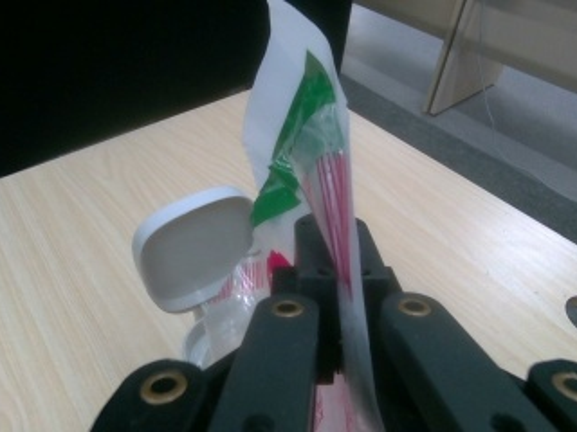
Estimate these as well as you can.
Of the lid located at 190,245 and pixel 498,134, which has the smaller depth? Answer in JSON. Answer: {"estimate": "lid located at 190,245"}
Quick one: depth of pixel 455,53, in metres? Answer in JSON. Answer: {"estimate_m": 1.533}
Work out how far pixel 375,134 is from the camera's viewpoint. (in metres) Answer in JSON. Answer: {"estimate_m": 0.565}
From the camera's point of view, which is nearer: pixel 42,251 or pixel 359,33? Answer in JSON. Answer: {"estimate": "pixel 42,251"}
